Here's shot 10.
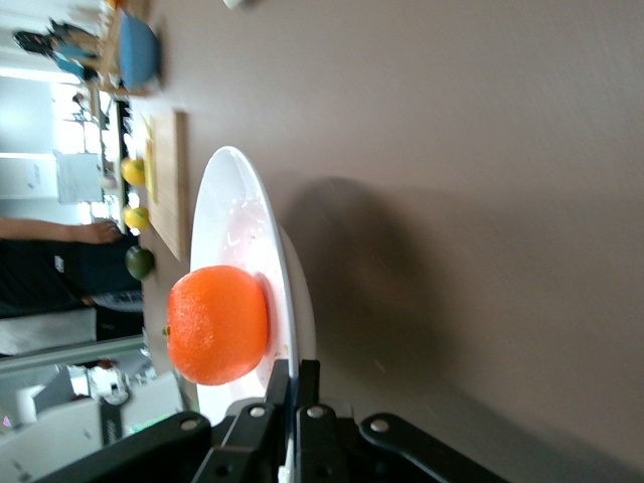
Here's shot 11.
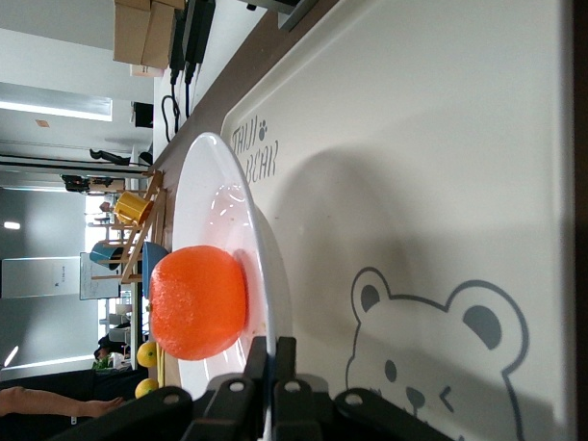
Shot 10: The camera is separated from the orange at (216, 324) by 20.6 cm.
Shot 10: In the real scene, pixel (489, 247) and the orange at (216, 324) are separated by 13.9 cm, point to point.
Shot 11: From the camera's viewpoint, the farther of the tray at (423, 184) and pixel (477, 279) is the tray at (423, 184).
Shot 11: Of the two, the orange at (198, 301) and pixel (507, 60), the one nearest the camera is pixel (507, 60).
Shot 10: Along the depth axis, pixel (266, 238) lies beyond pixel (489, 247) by 8.2 cm.
